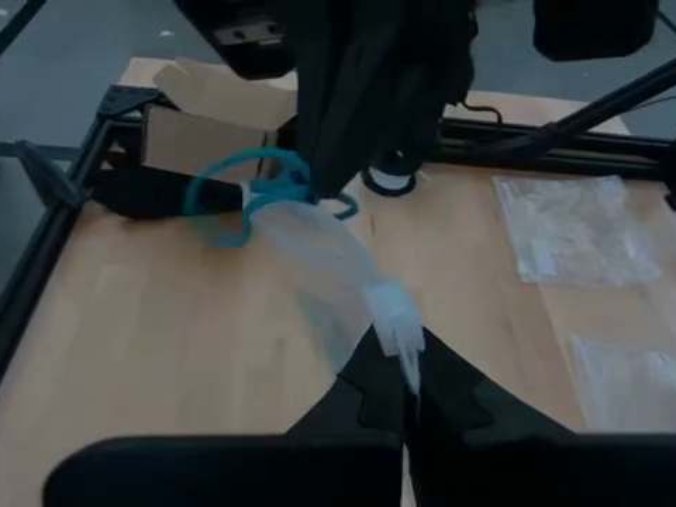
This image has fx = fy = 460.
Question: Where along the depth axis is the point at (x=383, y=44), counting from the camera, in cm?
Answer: 14.9

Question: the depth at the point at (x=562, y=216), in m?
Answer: 0.537

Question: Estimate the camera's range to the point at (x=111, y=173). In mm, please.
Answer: 484

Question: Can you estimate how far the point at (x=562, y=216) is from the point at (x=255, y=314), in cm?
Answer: 37.9

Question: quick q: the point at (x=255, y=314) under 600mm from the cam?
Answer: yes

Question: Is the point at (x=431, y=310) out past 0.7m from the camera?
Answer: no

